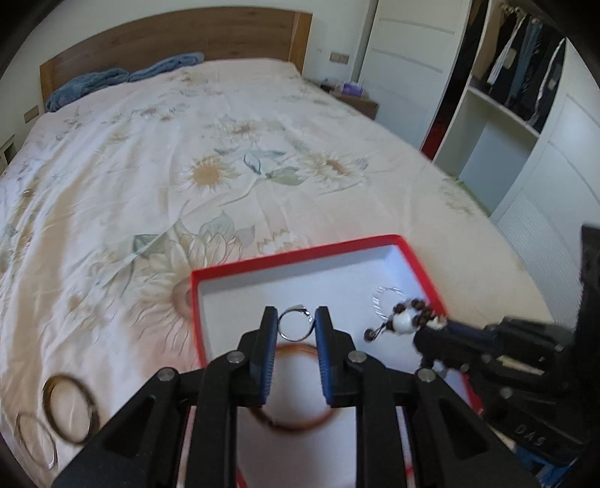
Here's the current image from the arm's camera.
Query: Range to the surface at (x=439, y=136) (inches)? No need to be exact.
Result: Estimated at 43in.
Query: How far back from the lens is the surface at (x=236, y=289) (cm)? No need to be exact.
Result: About 20cm from the camera.
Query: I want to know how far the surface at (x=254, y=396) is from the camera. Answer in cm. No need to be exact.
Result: About 7cm from the camera.
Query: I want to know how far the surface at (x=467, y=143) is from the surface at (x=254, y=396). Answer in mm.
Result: Estimated: 1793mm.
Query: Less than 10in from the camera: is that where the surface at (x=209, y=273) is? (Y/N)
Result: Y.
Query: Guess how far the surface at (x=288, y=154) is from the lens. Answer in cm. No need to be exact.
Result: 37cm, roughly.
